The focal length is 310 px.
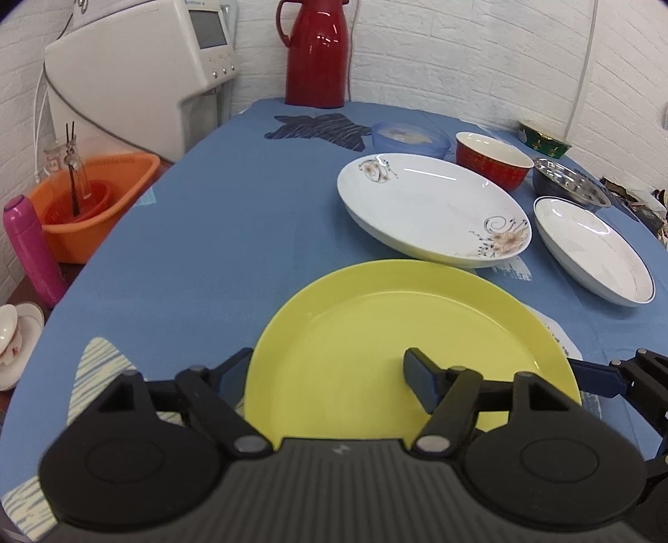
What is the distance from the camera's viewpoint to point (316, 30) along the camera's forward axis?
0.493 meters

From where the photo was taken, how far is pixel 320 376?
0.144 meters

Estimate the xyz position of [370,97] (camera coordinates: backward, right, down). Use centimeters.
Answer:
(-68.9, 6.4, -45.1)

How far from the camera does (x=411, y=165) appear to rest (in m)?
0.317

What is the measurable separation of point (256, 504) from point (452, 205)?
12.05 inches

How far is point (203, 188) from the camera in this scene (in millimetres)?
291

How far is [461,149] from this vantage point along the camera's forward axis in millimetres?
332

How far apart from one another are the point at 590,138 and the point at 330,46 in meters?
0.841

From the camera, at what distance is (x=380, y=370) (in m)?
0.150

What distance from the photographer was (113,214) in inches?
14.93

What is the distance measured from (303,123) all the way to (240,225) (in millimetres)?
331

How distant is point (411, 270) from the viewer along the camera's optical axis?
0.183 meters

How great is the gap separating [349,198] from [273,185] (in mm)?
101

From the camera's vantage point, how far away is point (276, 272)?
0.694ft

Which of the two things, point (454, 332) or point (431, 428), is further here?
point (454, 332)

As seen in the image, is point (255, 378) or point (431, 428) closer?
point (431, 428)

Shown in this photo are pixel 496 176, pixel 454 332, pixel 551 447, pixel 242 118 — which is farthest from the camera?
pixel 242 118

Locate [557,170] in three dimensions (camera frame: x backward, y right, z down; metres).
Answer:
(-0.379, 0.330, -0.166)

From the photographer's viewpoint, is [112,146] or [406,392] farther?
[112,146]

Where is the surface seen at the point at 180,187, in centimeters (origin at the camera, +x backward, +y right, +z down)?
(-29.0, -17.6, -9.6)

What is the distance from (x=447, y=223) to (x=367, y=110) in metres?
0.472

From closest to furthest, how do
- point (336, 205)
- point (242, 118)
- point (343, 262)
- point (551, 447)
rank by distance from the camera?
point (551, 447) → point (343, 262) → point (336, 205) → point (242, 118)

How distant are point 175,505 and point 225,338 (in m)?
0.137
